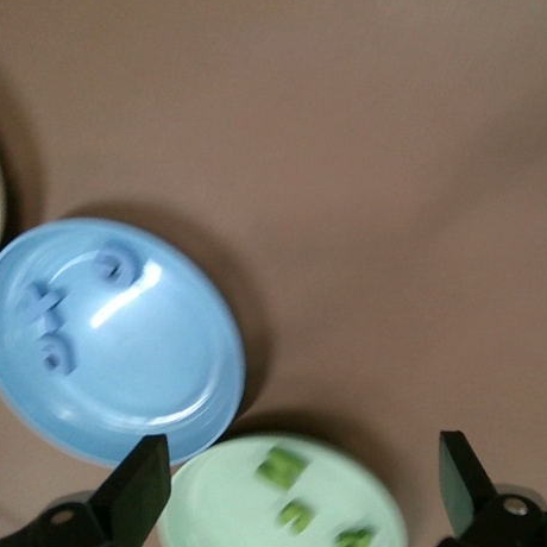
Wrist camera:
(1) the depth at the blue plate?
Solution: By my estimate, the blue plate is 35.3 centimetres from the camera.
(2) How much is the width of the blue plate?
Solution: Width-wise, the blue plate comes in at 20.3 centimetres.
